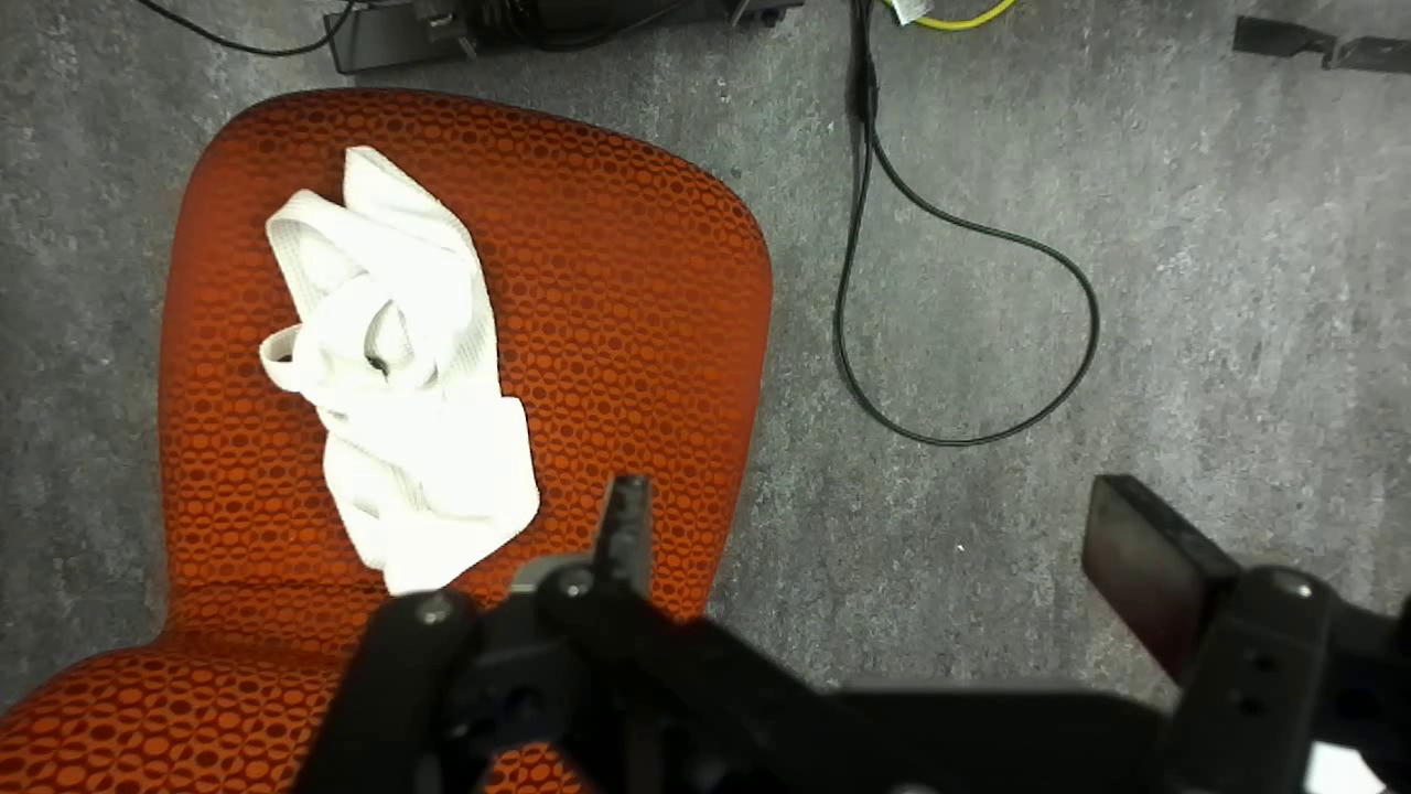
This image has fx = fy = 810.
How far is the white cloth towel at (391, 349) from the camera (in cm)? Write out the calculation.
Real size ≈ 32.5 cm
Edge pixels: (312, 192), (492, 551)
Size in the image = √((492 - 312)² + (551 - 192)²) = 402 px
Depth = focal length · real size / size in the image = 810 · 32.5 / 402 = 65.5 cm
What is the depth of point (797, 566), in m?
1.313
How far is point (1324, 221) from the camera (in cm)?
129.7
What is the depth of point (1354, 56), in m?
1.245
